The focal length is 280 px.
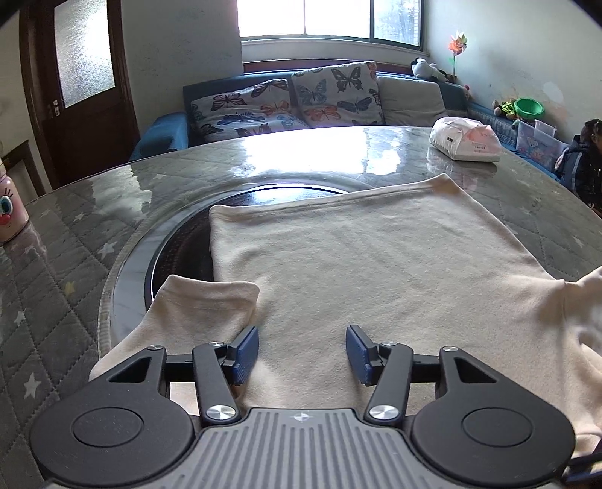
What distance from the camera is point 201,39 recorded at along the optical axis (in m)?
1.268

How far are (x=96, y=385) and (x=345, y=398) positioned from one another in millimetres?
118

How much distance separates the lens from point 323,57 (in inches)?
79.36

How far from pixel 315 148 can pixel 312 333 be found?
33.6 centimetres

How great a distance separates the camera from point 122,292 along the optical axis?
20.5cm

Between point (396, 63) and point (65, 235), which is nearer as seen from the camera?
point (65, 235)

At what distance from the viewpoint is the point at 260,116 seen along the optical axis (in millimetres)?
1460

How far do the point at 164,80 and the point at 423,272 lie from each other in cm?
192.0

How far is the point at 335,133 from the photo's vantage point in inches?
18.87

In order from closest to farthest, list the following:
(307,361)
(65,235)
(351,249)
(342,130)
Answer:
(307,361), (351,249), (65,235), (342,130)

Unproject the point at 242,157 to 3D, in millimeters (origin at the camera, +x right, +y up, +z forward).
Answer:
(-90, 165, 401)

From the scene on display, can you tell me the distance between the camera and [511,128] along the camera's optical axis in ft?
4.863

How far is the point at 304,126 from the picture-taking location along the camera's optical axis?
1519mm

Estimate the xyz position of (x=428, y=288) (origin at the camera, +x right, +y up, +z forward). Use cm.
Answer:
(9.4, -1.7, 19.2)

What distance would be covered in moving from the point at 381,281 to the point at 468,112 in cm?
256.0

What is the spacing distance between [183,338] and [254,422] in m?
0.122

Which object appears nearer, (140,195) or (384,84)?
(140,195)

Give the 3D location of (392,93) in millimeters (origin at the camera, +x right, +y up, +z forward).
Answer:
(648, 1213, 1645)

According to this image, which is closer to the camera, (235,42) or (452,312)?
(452,312)

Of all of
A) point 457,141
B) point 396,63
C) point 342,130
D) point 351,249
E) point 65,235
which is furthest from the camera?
point 396,63

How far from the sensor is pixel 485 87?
170.6 cm

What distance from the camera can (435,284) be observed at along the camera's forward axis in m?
0.194

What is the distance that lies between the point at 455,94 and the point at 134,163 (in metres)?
2.462
